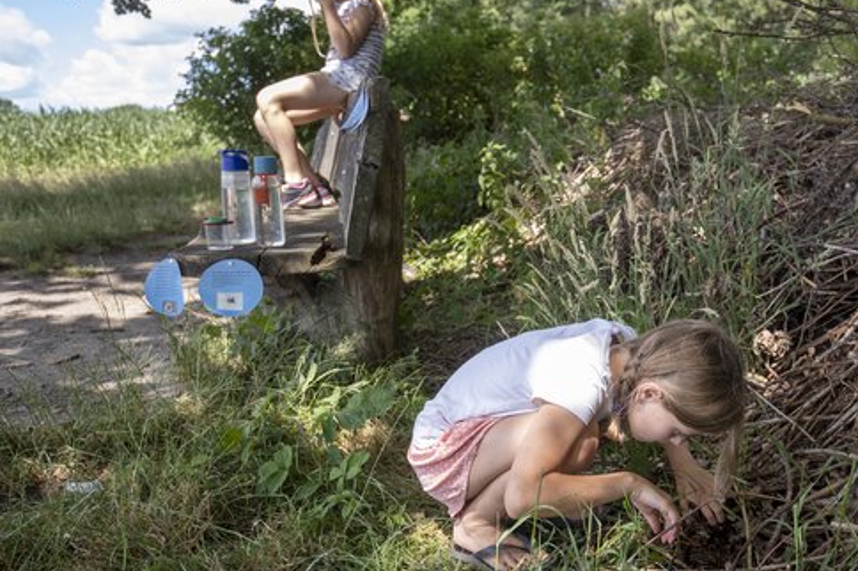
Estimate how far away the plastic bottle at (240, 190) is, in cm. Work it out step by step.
Edges: (231, 148), (239, 244)
Actual span ≈ 38.8 cm
Apparent span = √((239 − 231)² + (244 − 148)²) = 96 px
Focal length ≈ 980 px
Depth = focal length × actual span / apparent span = 980 × 38.8 / 96 = 396.1 cm
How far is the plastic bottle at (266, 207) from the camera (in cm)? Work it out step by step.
Edges: (264, 155), (271, 247)
Actual span ≈ 37.3 cm
Apparent span = √((271 − 264)² + (247 − 155)²) = 92 px
Depth = focal length × actual span / apparent span = 980 × 37.3 / 92 = 397.3 cm
